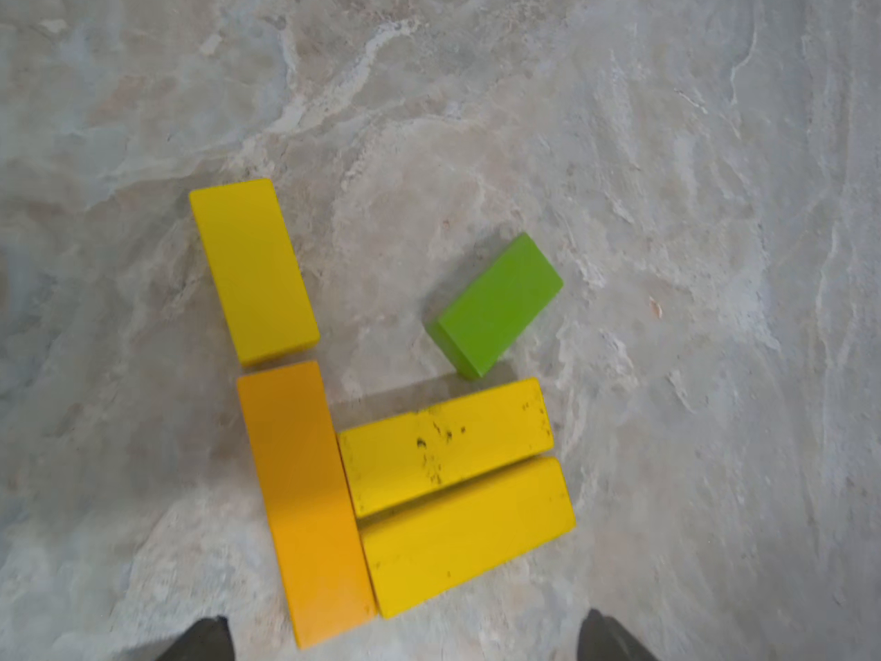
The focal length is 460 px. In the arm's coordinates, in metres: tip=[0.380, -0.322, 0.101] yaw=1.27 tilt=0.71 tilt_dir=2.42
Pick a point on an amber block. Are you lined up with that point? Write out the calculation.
Amber block: at (306, 503)
Spot straight below the gripper: (343, 562)
Error right in the picture ~ -0.013 m
Error up in the picture ~ 0.019 m
Picture right, in the arm's axes = (cos(yaw), sin(yaw)) = (cos(1.27), sin(1.27)) = (0.296, 0.955)
Picture up, in the arm's axes = (-sin(yaw), cos(yaw)) = (-0.955, 0.296)
Move = error right * picture right + error up * picture up = -0.013 * (0.296, 0.955) + 0.019 * (-0.955, 0.296) = (-0.022, -0.007) m
Goal = tip + move = (0.380, -0.322) + (-0.022, -0.007) = (0.358, -0.329) m
Distance to move = sqrt((-0.022)**2 + (-0.007)**2) = 0.023 m
Lined up (within 0.02 m)? 0.023 >= 0.02, so no
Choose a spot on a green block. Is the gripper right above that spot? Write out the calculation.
Green block: at (496, 304)
Spot straight below the gripper: (343, 562)
Error right in the picture ~ 0.067 m
Error up in the picture ~ 0.094 m
Picture right, in the arm's axes = (cos(yaw), sin(yaw)) = (cos(1.27), sin(1.27)) = (0.296, 0.955)
Picture up, in the arm's axes = (-sin(yaw), cos(yaw)) = (-0.955, 0.296)
Move = error right * picture right + error up * picture up = 0.067 * (0.296, 0.955) + 0.094 * (-0.955, 0.296) = (-0.070, 0.092) m
Goal = tip + move = (0.380, -0.322) + (-0.070, 0.092) = (0.310, -0.230) m
Distance to move = sqrt((-0.070)**2 + 0.092**2) = 0.116 m
Lined up (within 0.02 m)? 0.116 >= 0.02, so no
